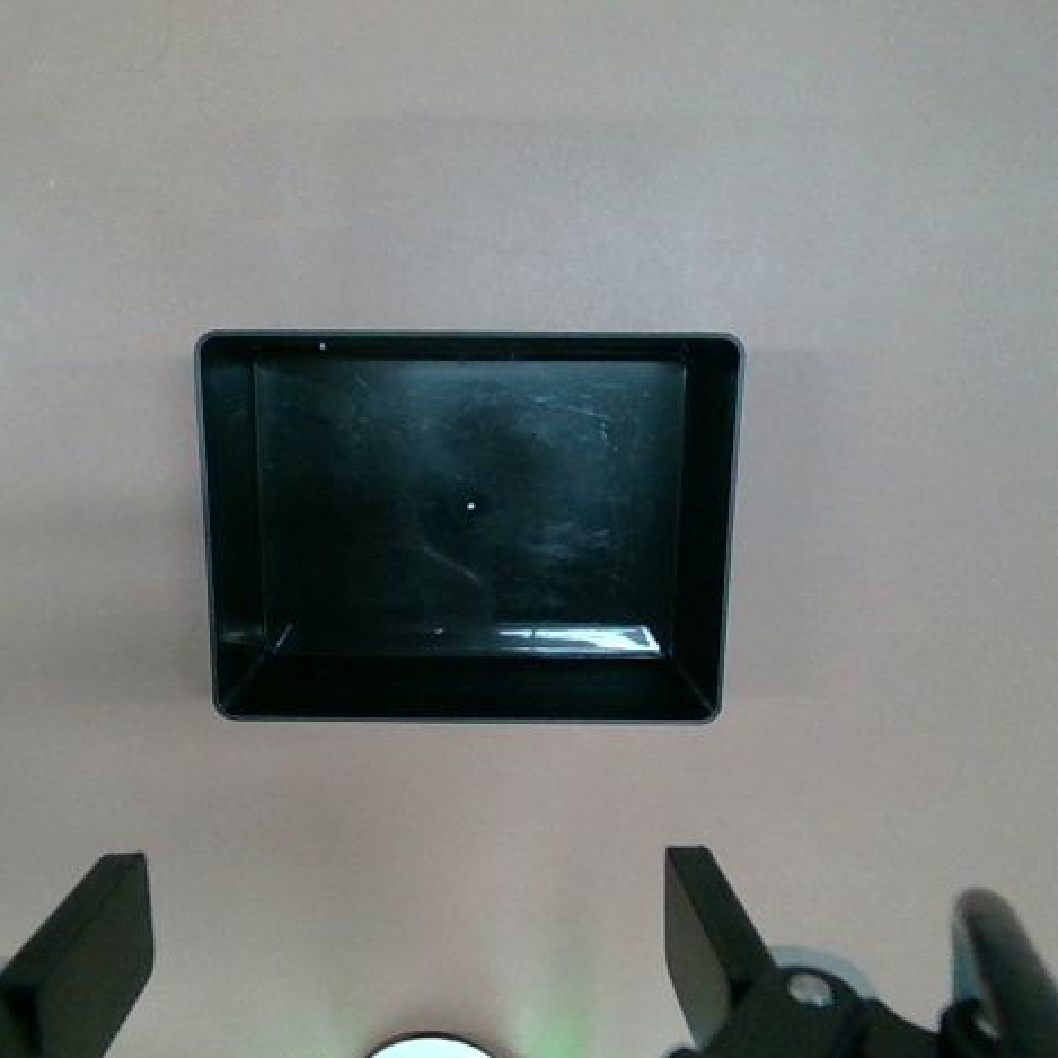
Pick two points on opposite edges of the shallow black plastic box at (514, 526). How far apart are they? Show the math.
Actual size ≈ 32.6 cm
Edge pixels: (207, 524), (730, 528)
Apparent size = √((730 − 207)² + (528 − 524)²) = 523 px
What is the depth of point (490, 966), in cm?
70.2
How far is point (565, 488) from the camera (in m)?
0.625
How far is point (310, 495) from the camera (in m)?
0.630
